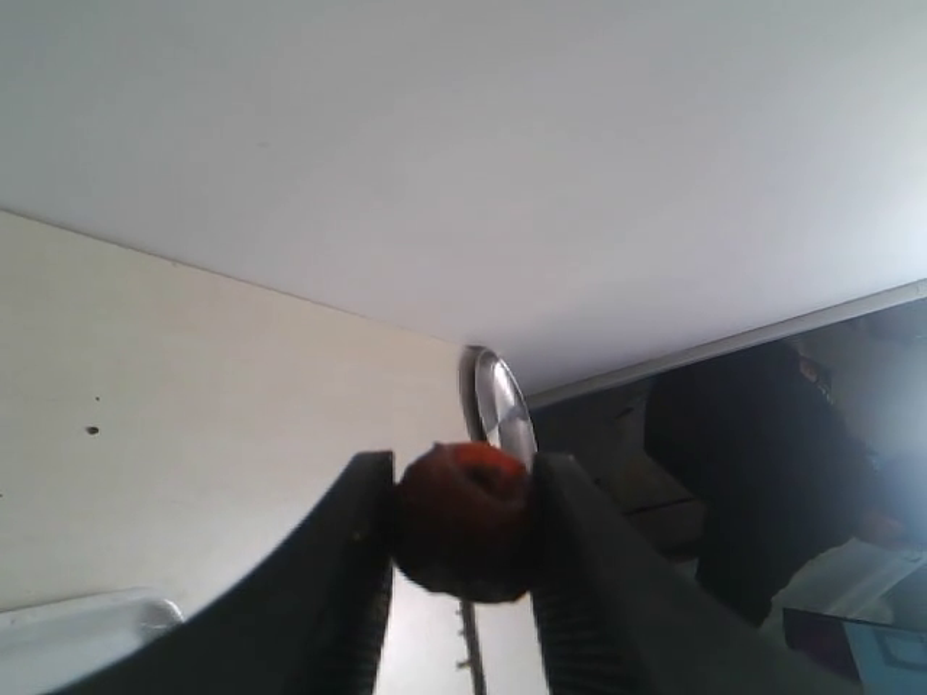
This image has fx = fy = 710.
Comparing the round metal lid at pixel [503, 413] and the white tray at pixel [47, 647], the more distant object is the round metal lid.
